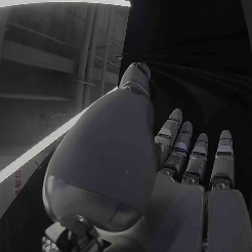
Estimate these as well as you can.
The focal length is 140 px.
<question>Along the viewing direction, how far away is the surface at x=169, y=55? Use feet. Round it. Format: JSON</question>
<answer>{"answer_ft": 4}</answer>
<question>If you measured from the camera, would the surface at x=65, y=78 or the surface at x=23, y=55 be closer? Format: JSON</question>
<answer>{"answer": "surface at x=23, y=55"}</answer>
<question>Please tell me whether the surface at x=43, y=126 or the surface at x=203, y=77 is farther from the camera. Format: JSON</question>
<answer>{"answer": "surface at x=43, y=126"}</answer>
